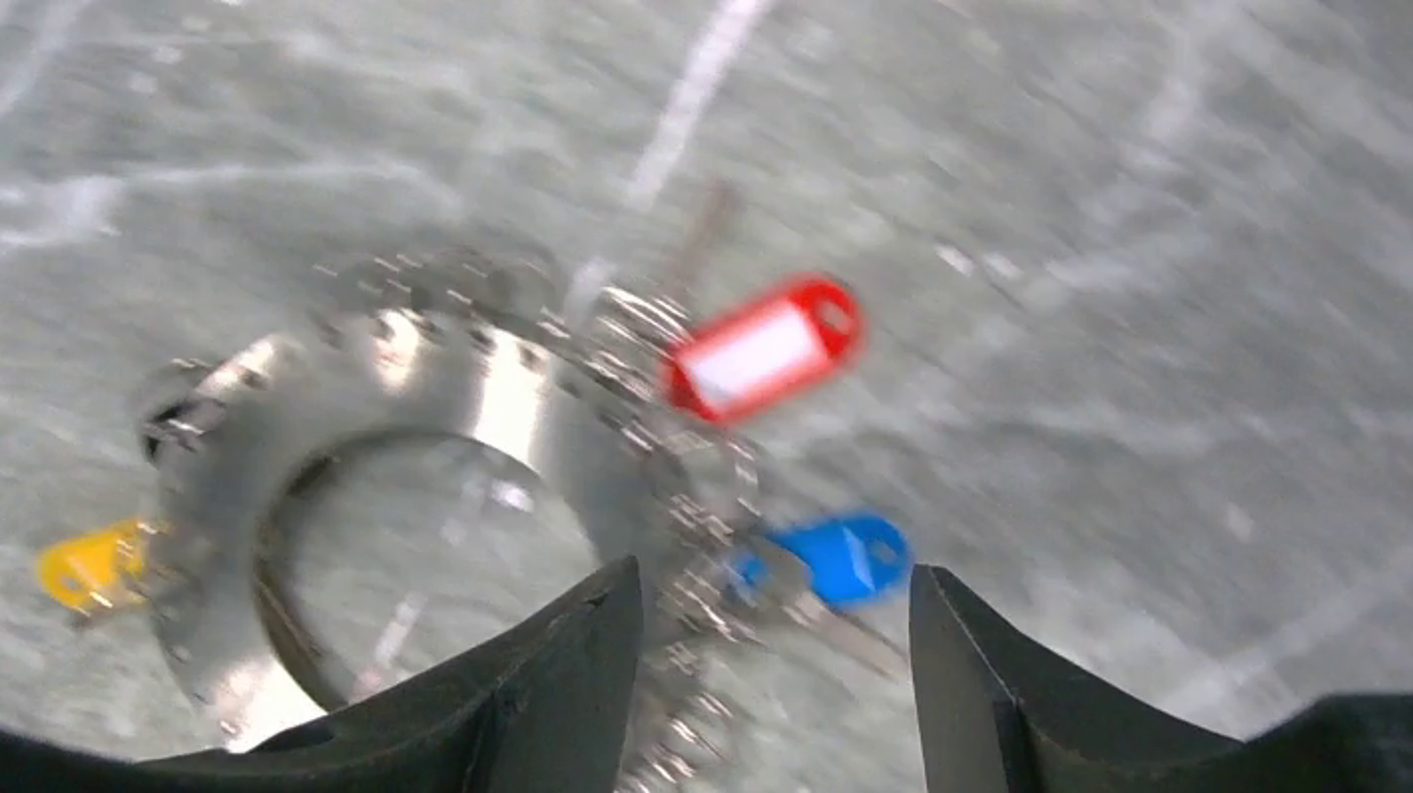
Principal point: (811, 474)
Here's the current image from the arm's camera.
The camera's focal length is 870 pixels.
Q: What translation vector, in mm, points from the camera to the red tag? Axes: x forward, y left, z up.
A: (201, 7, 30)
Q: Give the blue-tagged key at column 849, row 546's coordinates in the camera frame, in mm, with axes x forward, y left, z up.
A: (211, -9, -18)
